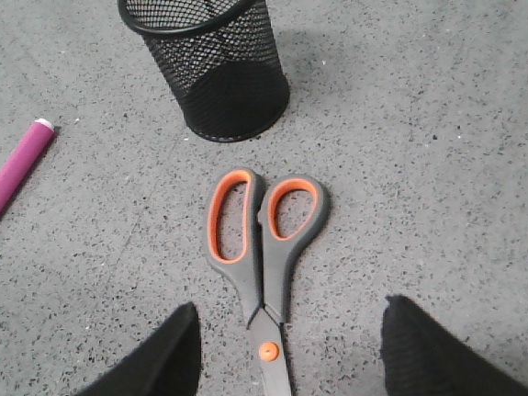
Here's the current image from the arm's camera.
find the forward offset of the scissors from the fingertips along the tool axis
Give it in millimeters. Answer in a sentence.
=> The scissors lie ahead of the gripper tips, along the gripper axis, by 128 millimetres.
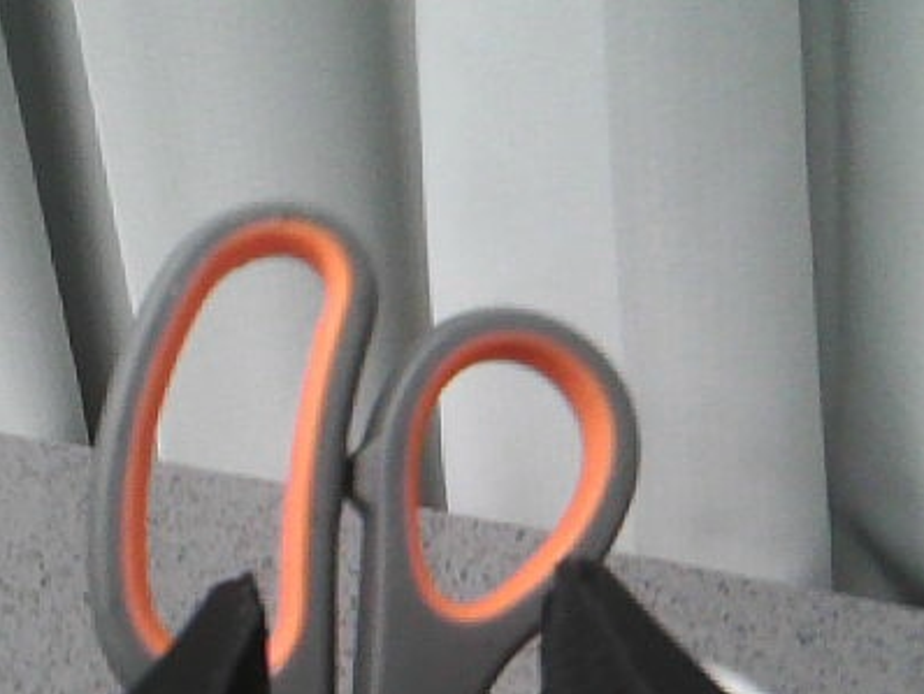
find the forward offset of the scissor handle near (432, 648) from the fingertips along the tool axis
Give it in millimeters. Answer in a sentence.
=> The scissor handle near (432, 648) lies ahead of the gripper tips, along the gripper axis, by 28 millimetres.
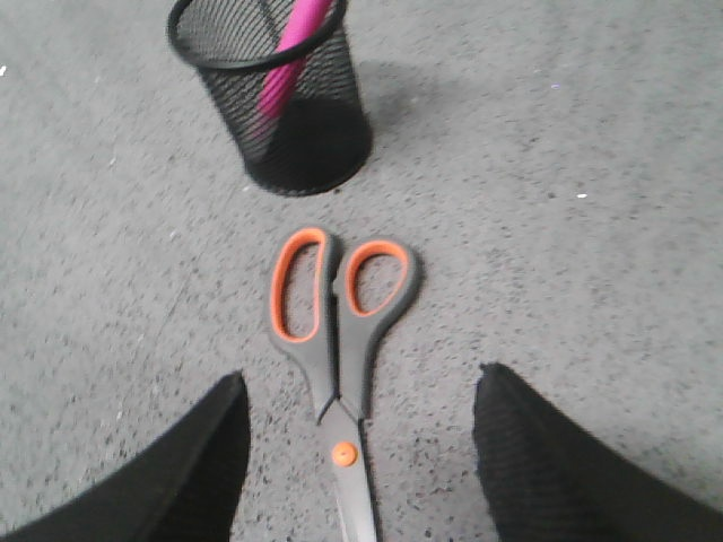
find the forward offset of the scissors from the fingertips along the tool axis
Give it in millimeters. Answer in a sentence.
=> The scissors lie ahead of the gripper tips, along the gripper axis, by 126 millimetres.
